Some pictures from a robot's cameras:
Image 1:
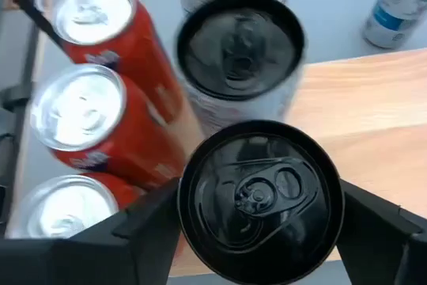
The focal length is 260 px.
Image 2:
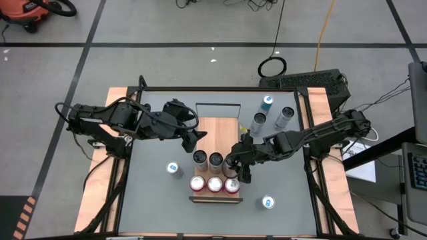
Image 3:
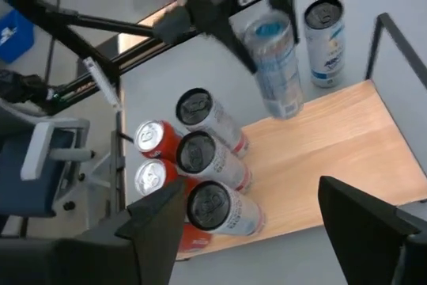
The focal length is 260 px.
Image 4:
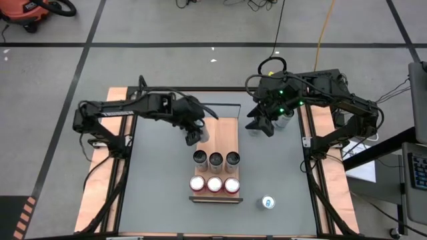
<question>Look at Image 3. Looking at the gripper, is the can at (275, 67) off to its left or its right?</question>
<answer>right</answer>
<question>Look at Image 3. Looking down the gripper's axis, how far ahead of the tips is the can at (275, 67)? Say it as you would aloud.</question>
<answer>nineteen centimetres</answer>
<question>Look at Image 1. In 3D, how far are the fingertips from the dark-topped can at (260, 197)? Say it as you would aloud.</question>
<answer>two centimetres</answer>
